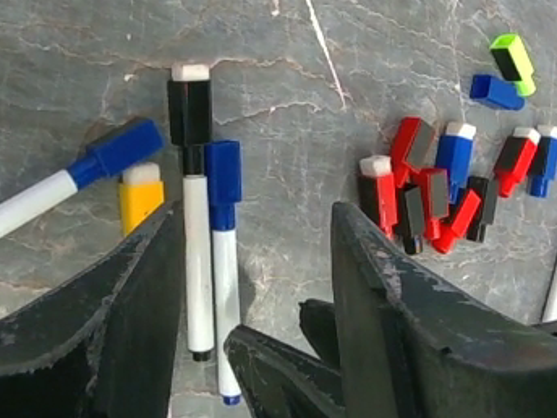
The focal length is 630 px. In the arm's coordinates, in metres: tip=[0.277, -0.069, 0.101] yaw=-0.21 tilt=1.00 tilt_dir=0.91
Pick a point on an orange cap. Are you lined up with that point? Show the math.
Orange cap: pixel (140, 198)
Where the gripper would land if it went straight down: (124, 188)
Offset right in the image ≈ 0.005 m
Offset up in the image ≈ -0.003 m
Image right, in the arm's axes = (cos(yaw), sin(yaw)) = (cos(-0.21), sin(-0.21)) = (0.978, -0.208)
Image up, in the arm's axes = (-sin(yaw), cos(yaw)) = (0.208, 0.978)
Move = offset right × image right + offset up × image up = 0.005 × (0.978, -0.208) + (-0.003) × (0.208, 0.978) = (0.004, -0.004) m
New position = tip + move = (0.277, -0.069) + (0.004, -0.004) = (0.281, -0.073) m
Length of the move = √(0.004² + (-0.004)²) = 0.006 m
Lined up (within 0.02 m)? 0.006 < 0.02, so yes
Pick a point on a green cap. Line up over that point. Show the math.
Green cap: pixel (514, 59)
Where the gripper would land if it went straight down: (124, 188)
Offset right in the image ≈ 0.210 m
Offset up in the image ≈ 0.054 m
Image right, in the arm's axes = (cos(yaw), sin(yaw)) = (cos(-0.21), sin(-0.21)) = (0.978, -0.208)
Image up, in the arm's axes = (-sin(yaw), cos(yaw)) = (0.208, 0.978)
Move = offset right × image right + offset up × image up = 0.210 × (0.978, -0.208) + 0.054 × (0.208, 0.978) = (0.217, 0.009) m
New position = tip + move = (0.277, -0.069) + (0.217, 0.009) = (0.494, -0.060) m
Length of the move = √(0.217² + 0.009²) = 0.217 m
Lined up to begin with (within 0.02 m)? 0.217 ≥ 0.02, so no
